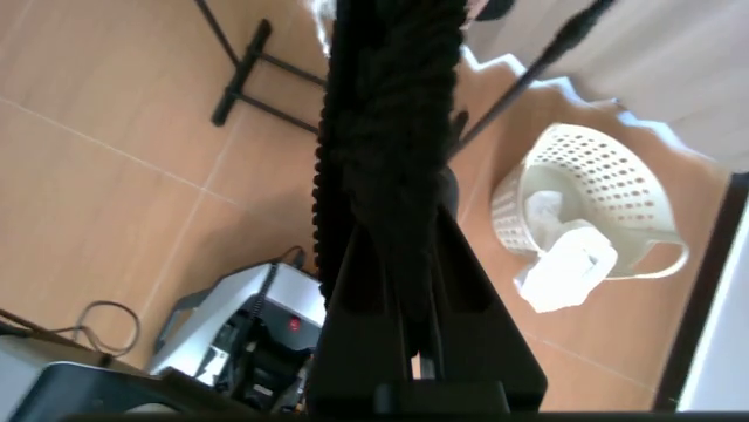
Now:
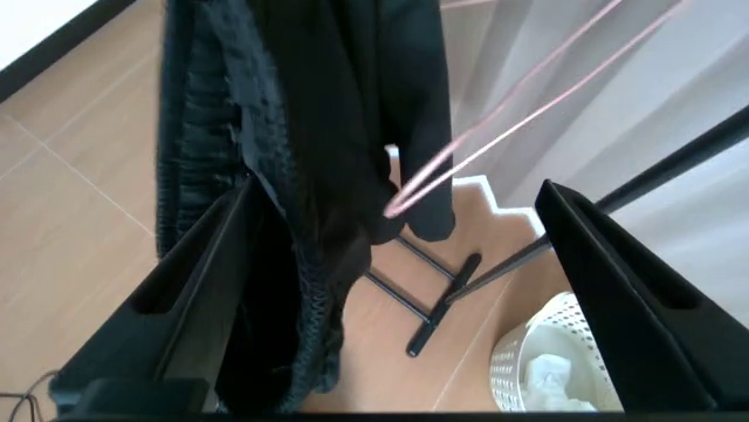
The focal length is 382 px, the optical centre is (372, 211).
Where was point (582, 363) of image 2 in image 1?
[571, 192]
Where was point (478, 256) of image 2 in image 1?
[466, 113]
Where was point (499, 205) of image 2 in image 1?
[479, 61]
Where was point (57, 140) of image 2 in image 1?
out of view
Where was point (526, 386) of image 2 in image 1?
[526, 219]
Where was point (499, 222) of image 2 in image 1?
[482, 76]
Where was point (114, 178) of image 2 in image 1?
[75, 111]
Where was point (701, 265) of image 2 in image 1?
[679, 74]
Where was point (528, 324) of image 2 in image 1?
[522, 163]
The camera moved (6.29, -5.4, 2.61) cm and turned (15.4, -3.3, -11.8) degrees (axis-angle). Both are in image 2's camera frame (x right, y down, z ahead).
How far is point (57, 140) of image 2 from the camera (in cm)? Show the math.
In image 1: out of view, so can't triangulate
Depth by eye: about 140.4 cm
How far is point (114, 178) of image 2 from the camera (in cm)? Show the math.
In image 1: (75, 111)
Lens distortion: small
With the camera's turn undone = (75, 111) rotated by (-15.4, 3.3, 11.8) degrees = (136, 166)
Parallax in x = 136 - 114 = 22 px
Pixels from centre = 136 - 372 = -236 px
Depth = (focal length * move right - pixels from centre * move ahead) / parallax = (382 * 6.29 - (-236) * 2.61) / 22 = (2402.78 - (-615.96)) / 22 = 3018.74 / 22 = 137.2 cm
